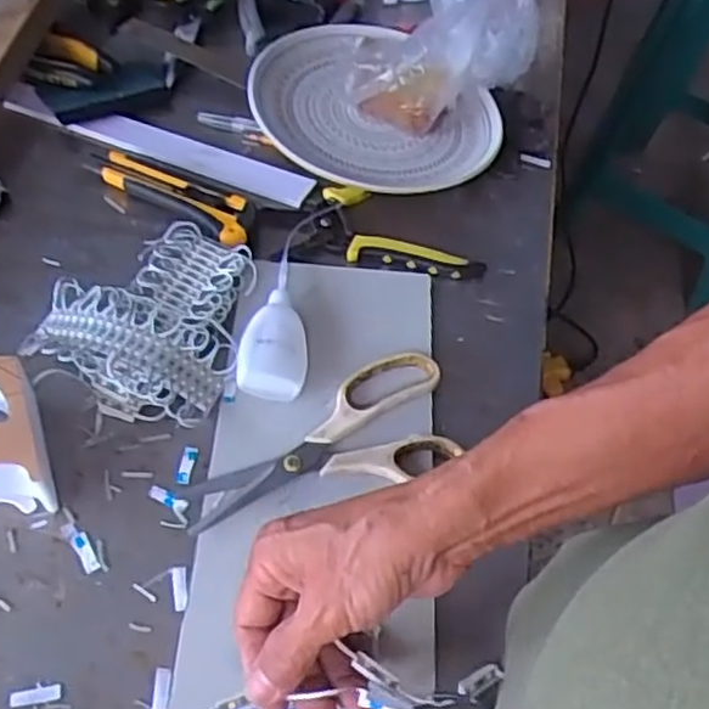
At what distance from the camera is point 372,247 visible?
2.016 ft

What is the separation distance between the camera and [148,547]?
1.561ft

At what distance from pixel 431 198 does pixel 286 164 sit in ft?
0.395

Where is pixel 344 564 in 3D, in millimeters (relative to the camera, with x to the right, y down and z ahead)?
(-4, 93, 363)

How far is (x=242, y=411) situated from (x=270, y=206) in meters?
0.192

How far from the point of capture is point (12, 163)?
0.642m

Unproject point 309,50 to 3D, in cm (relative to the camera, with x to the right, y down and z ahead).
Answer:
(-3.9, -26.4, 71.2)

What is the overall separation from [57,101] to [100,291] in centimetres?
23.3

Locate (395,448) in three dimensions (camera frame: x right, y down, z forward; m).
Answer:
(0.026, 0.058, 0.509)

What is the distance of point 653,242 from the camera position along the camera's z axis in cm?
158.9

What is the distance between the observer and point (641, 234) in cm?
159.9

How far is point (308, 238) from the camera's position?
2.040 ft

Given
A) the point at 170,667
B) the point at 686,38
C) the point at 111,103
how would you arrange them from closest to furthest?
the point at 170,667
the point at 111,103
the point at 686,38

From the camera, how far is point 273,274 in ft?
1.920

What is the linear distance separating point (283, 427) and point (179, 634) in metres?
0.144

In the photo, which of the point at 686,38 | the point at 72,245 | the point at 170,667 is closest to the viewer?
the point at 170,667

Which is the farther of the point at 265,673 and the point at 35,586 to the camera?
the point at 35,586

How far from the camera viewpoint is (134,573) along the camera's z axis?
0.467m

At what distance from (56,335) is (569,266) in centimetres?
121.6

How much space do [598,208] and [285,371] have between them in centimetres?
122.4

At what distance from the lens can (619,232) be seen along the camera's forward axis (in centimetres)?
159.4

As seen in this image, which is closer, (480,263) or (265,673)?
(265,673)

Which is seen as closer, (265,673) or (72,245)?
(265,673)
